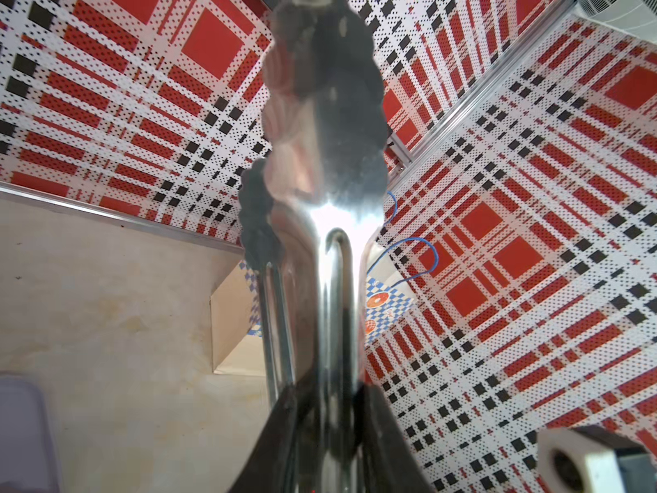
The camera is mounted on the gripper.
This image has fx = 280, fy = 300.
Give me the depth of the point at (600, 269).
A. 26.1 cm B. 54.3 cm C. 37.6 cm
B. 54.3 cm
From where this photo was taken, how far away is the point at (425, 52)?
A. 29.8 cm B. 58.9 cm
B. 58.9 cm
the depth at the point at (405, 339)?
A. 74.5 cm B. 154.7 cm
A. 74.5 cm
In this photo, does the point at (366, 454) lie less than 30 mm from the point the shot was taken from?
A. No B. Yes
A. No
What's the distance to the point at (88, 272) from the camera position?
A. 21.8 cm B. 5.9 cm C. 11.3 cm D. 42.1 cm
D. 42.1 cm
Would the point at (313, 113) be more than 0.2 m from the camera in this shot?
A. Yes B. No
B. No
